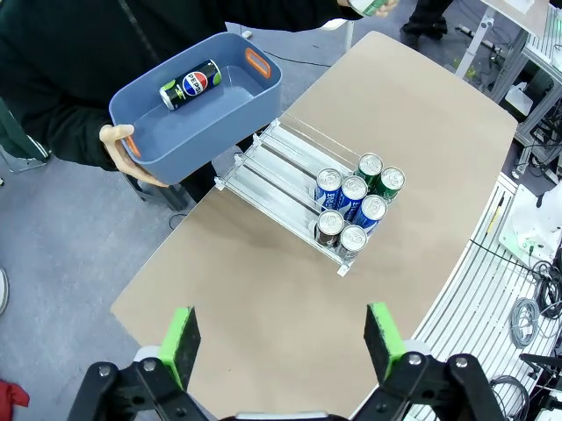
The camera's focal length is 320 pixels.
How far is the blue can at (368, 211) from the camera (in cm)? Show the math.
Physical size ≈ 4.6 cm
Edge pixels: (361, 205), (380, 220)
Size in pixels = √((380 − 361)² + (220 − 205)²) = 24 px
Distance from the camera = focal length × physical size ÷ size in pixels = 320 × 4.6 ÷ 24 = 61.3 cm
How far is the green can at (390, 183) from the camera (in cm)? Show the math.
Physical size ≈ 4.6 cm
Edge pixels: (380, 176), (399, 189)
Size in pixels = √((399 − 380)² + (189 − 176)²) = 23 px
Distance from the camera = focal length × physical size ÷ size in pixels = 320 × 4.6 ÷ 23 = 64.0 cm
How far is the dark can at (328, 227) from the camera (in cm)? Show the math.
Physical size ≈ 4.7 cm
Edge pixels: (317, 225), (341, 231)
Size in pixels = √((341 − 317)² + (231 − 225)²) = 25 px
Distance from the camera = focal length × physical size ÷ size in pixels = 320 × 4.7 ÷ 25 = 60.2 cm
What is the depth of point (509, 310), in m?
0.745
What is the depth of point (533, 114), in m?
1.414
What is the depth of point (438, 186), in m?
0.746
